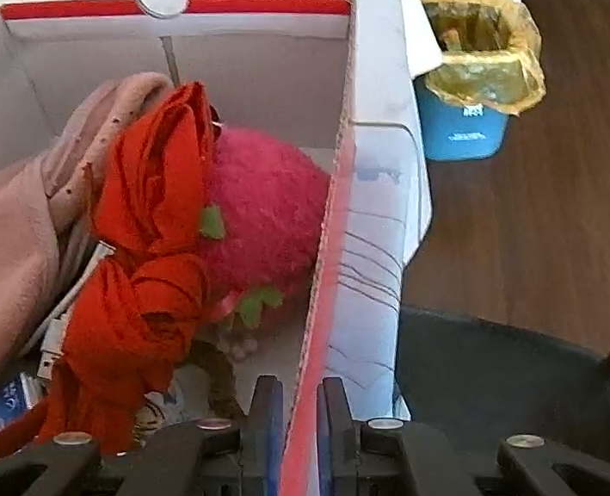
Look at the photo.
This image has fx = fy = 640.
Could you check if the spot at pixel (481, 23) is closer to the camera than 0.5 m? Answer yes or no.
no

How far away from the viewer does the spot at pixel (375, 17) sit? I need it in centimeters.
46.4 cm

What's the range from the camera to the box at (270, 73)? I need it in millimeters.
348 mm

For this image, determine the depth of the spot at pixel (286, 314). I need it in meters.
0.300 m

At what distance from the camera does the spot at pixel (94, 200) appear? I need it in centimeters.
28.7 cm

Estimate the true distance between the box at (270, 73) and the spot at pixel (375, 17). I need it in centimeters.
15.7 cm

